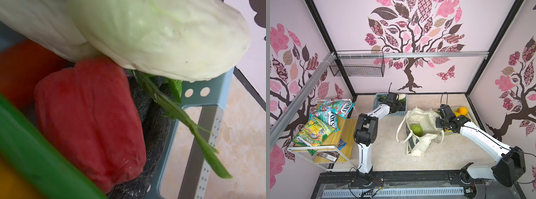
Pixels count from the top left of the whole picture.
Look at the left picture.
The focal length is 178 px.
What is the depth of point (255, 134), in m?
0.380
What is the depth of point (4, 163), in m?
0.077
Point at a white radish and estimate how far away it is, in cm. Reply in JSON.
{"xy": [11, 0], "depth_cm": 8.8}
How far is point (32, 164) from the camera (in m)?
0.072
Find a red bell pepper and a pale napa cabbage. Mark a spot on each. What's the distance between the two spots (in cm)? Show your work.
Red bell pepper: at (88, 124), depth: about 9.2 cm
Pale napa cabbage: at (157, 22), depth: about 7.4 cm
Gap across the image: about 5.1 cm
Depth gap = 9.2 - 7.4 = 1.8 cm
Distance = sqrt(gap across the image^2 + depth gap^2) = sqrt(5.1^2 + 1.8^2) = 5.4 cm
